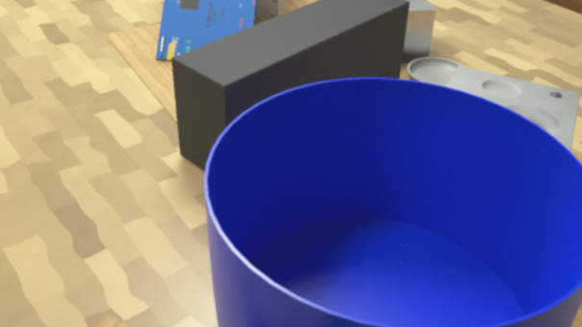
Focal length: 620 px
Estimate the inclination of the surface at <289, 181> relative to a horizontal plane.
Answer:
around 88°
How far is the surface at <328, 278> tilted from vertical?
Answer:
around 90°
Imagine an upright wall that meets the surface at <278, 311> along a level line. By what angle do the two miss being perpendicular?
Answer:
around 90°
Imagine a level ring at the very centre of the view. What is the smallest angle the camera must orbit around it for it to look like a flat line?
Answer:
around 37°
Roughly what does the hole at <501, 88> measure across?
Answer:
around 30 millimetres
